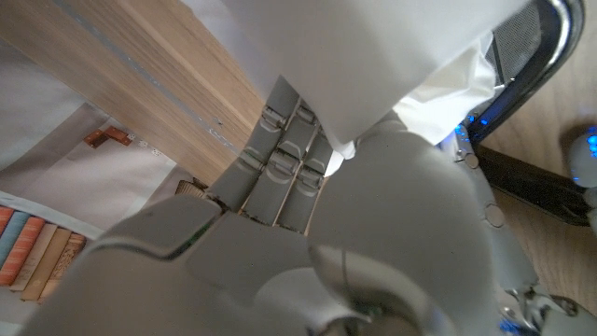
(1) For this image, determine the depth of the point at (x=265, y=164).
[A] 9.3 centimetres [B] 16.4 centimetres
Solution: [A] 9.3 centimetres
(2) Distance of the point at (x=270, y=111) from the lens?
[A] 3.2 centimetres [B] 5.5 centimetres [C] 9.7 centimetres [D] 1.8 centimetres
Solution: [C] 9.7 centimetres
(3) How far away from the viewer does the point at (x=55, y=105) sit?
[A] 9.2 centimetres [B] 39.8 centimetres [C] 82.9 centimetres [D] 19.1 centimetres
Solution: [B] 39.8 centimetres
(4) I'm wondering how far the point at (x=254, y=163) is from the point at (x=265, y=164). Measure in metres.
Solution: 0.005 metres
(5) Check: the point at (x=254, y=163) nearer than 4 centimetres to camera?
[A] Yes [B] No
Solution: [B] No
